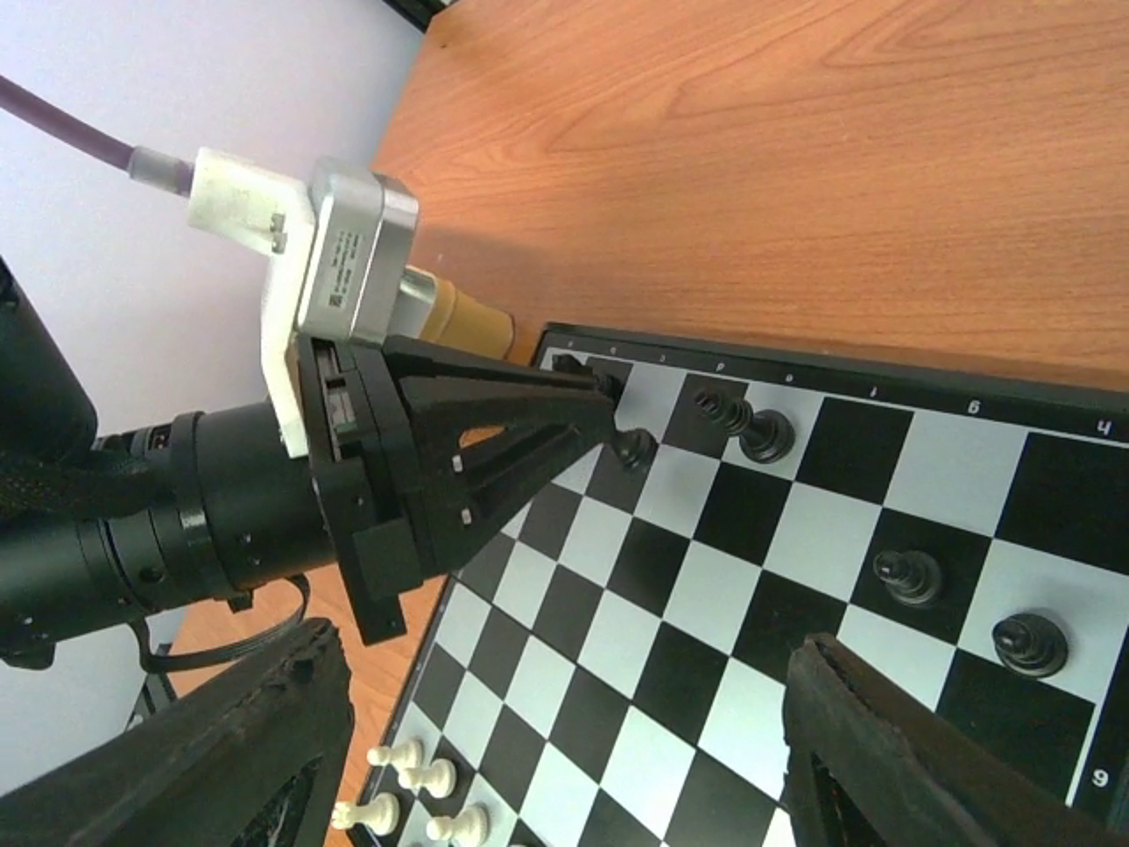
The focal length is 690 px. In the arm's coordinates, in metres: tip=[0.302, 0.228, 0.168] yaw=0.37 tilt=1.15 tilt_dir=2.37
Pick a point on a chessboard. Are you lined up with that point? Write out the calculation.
Chessboard: pixel (597, 678)
Where the gripper would land if lowered straight down: (933, 718)
Gap right in the image ≈ -0.121 m
Gap up in the image ≈ 0.023 m
Image right, in the arm's axes = (cos(yaw), sin(yaw)) = (cos(0.37), sin(0.37)) = (0.932, 0.362)
Image up, in the arm's axes = (-sin(yaw), cos(yaw)) = (-0.362, 0.932)
Move = gap right × image right + gap up × image up = -0.121 × (0.932, 0.362) + 0.023 × (-0.362, 0.932) = (-0.121, -0.022) m
New position = tip + move = (0.302, 0.228) + (-0.121, -0.022) = (0.181, 0.206) m
Length of the move = √((-0.121)² + (-0.022)²) = 0.123 m
Lined up (within 0.02 m)? 0.123 ≥ 0.02, so no
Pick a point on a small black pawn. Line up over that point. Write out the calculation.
Small black pawn: pixel (766, 436)
Where the gripper would land if lowered straight down: (933, 718)
Gap right in the image ≈ -0.030 m
Gap up in the image ≈ 0.092 m
Image right, in the arm's axes = (cos(yaw), sin(yaw)) = (cos(0.37), sin(0.37)) = (0.932, 0.362)
Image up, in the arm's axes = (-sin(yaw), cos(yaw)) = (-0.362, 0.932)
Move = gap right × image right + gap up × image up = -0.030 × (0.932, 0.362) + 0.092 × (-0.362, 0.932) = (-0.061, 0.075) m
New position = tip + move = (0.302, 0.228) + (-0.061, 0.075) = (0.241, 0.303) m
Length of the move = √((-0.061)² + 0.075²) = 0.097 m
Lined up before moving (within 0.02 m)? 0.097 ≥ 0.02, so no
